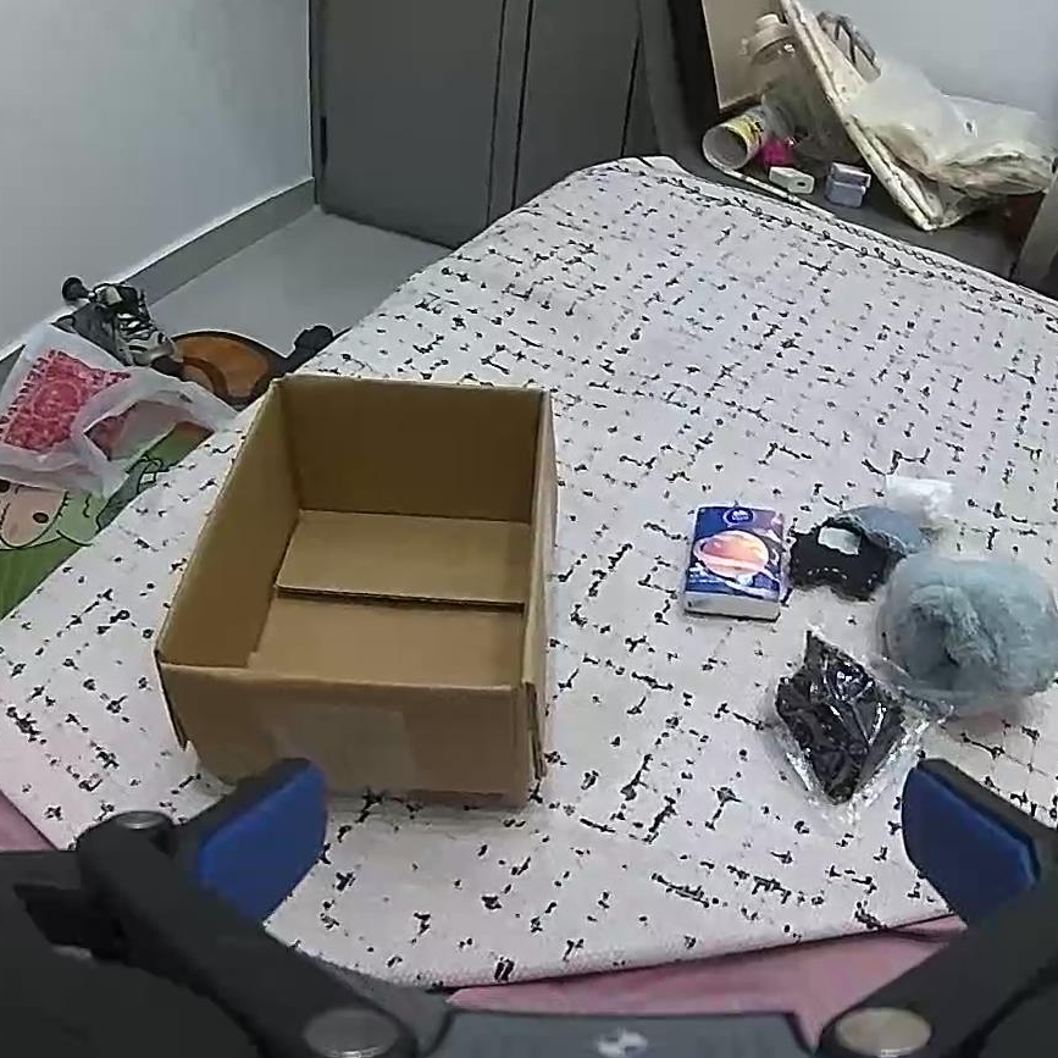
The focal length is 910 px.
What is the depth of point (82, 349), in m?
1.182
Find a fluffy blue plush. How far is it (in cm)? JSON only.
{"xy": [976, 638], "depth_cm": 41.1}
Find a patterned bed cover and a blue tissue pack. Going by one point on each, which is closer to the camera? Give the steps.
Patterned bed cover: at (725, 345), depth ~ 71.4 cm
Blue tissue pack: at (738, 549), depth ~ 51.5 cm
Comparison: 51.5 < 71.4
Closer to the camera: blue tissue pack
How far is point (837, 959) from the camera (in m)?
0.354
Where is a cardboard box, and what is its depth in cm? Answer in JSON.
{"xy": [359, 604], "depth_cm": 48.5}
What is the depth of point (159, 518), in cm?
50.0
